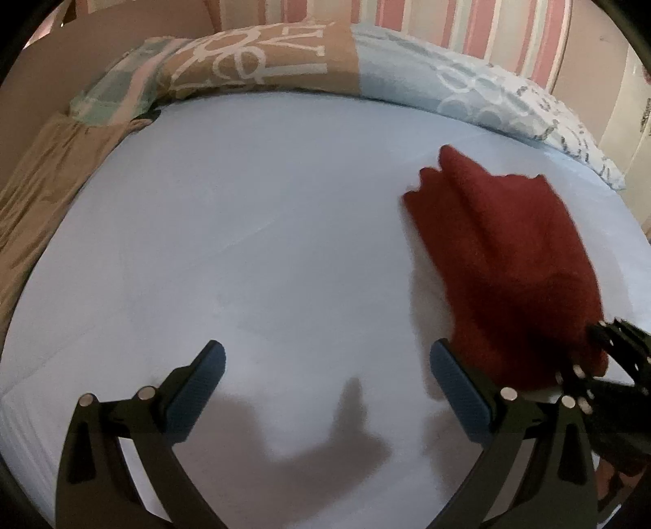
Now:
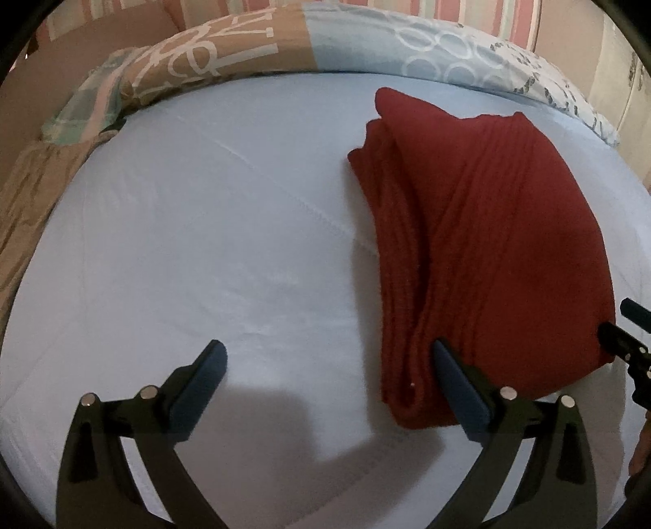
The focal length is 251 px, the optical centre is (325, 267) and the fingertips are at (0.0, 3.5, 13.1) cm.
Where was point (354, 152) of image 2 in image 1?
[409, 194]
